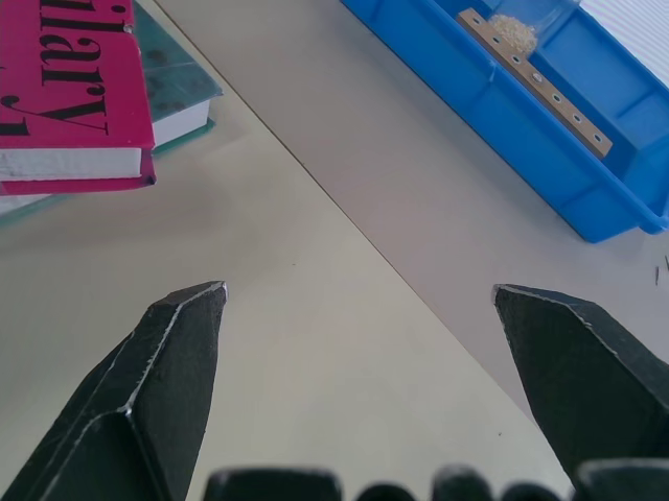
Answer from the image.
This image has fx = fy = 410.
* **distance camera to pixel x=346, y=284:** 10.2 inches.
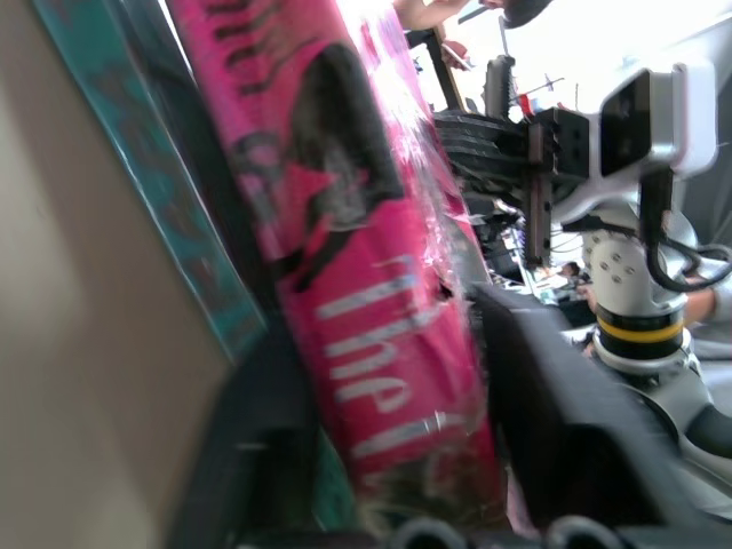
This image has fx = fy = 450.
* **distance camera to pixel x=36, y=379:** 3.9 inches.
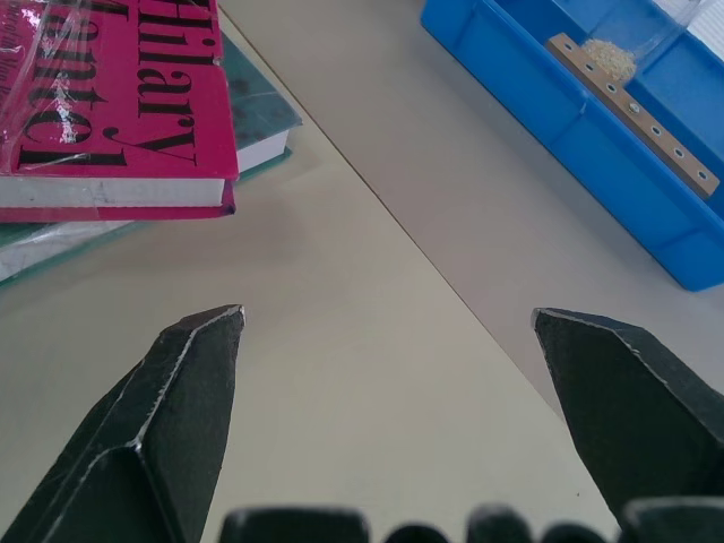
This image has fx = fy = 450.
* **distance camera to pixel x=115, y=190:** 7.1 inches.
